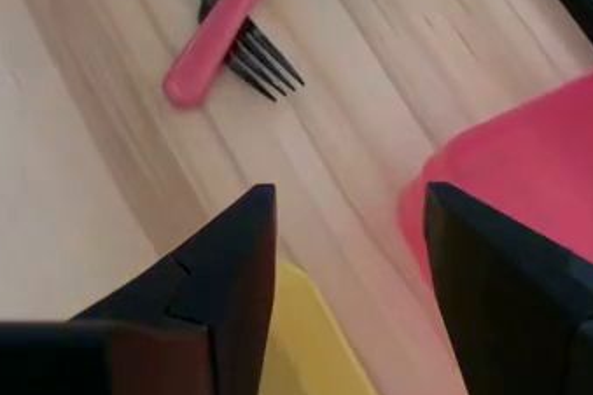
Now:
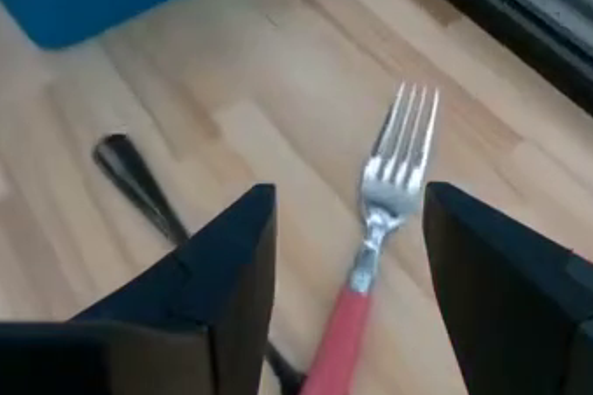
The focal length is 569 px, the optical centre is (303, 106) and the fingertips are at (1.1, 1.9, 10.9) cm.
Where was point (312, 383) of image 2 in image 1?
[223, 0]
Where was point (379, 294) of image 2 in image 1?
out of view
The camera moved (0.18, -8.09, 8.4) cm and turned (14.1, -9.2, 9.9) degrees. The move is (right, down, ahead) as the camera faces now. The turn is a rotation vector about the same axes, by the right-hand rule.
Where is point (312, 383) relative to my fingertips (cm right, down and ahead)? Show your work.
Same point in image 1: (223, 0)
Lens distortion: small
With the camera's turn undone = (223, 0) rotated by (-14.1, 9.2, -9.9) degrees = (311, 148)
Parallax in y = 148 - 383 = -235 px
Pixels from centre = 148 - 106 = 42 px
Depth = (focal length * move down - pixels from centre * move ahead) / parallax = (569 * (-8.09) - 42 * 8.4) / (-235) = (-4603.21 - 352.8) / (-235) = -4956.01 / (-235) = 21.1 cm
Right of the camera = (x - centre x) * depth / focal length = (312 - 303) * 21.1 / 569 = 0.3 cm
Down from the camera = (y - centre y) * depth / focal length = (383 - 106) * 21.1 / 569 = 10.3 cm
Offset = (right, down, depth) - fingertips = (0.3, 10.3, 21.1) - (1.1, 1.9, 10.9) = (-0.8, 8.4, 10.2) cm
Would closing now pinch that exact spot? no
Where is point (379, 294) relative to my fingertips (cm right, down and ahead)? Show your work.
Same point in image 1: out of view, so can't triangulate
Depth by eye ~ 23.5 cm
Right of the camera = (x - centre x) * depth / focal length = (379 - 303) * 23.5 / 569 = 3.1 cm
Down from the camera = (y - centre y) * depth / focal length = (294 - 106) * 23.5 / 569 = 7.8 cm
Offset = (right, down, depth) - fingertips = (3.1, 7.8, 23.5) - (1.1, 1.9, 10.9) = (2.0, 5.9, 12.6) cm
Would closing now pinch that exact spot? no
